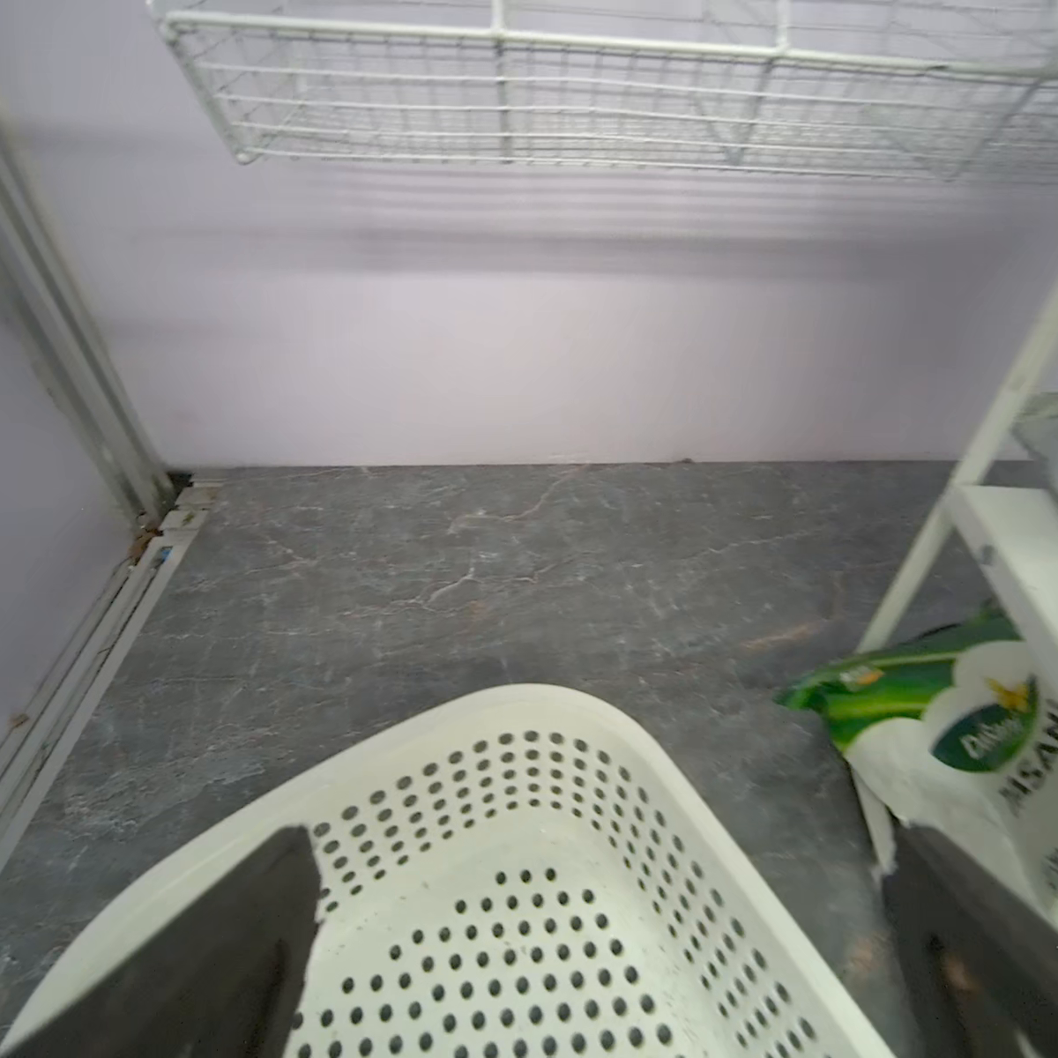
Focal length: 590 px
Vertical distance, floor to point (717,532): 0.0 inches
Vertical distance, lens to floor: 12.9 inches
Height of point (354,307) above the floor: 5.0 inches
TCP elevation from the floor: 8.9 inches
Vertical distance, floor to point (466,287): 5.5 inches
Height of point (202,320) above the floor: 4.5 inches
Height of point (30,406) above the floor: 3.2 inches
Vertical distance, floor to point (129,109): 9.5 inches
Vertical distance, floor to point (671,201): 7.8 inches
